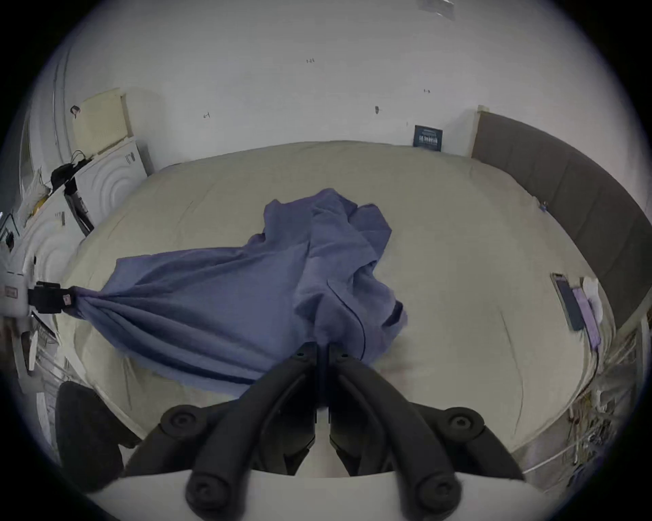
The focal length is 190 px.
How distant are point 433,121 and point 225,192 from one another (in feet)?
3.566

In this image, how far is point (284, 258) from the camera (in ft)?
0.776

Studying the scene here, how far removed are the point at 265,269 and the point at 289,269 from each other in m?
0.033

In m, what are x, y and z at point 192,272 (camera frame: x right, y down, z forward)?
(-0.186, 0.017, 0.227)

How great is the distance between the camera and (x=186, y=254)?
9.78 inches

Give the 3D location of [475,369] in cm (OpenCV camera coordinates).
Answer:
(16.7, 12.1, 14.9)

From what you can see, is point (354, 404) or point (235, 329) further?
point (235, 329)

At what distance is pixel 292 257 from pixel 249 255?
6.4 centimetres

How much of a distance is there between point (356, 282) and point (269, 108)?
1.073 metres

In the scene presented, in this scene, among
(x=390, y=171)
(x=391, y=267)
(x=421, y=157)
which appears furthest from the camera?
(x=421, y=157)

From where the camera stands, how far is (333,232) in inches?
9.31

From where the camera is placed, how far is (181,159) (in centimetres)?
96.2

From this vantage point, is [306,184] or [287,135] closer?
[306,184]

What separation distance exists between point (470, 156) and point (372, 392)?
1.287 meters

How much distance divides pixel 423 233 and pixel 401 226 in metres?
0.041

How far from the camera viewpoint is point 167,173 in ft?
2.571

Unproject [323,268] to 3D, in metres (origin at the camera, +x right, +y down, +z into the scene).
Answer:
(-0.003, 0.008, 0.198)

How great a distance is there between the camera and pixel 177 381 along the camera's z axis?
139mm

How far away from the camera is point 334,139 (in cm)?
91.3

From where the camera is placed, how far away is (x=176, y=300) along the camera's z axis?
0.652 ft

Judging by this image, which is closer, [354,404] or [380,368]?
[354,404]

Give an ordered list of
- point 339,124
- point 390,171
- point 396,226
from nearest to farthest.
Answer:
point 396,226
point 390,171
point 339,124

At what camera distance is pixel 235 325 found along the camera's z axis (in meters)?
0.184
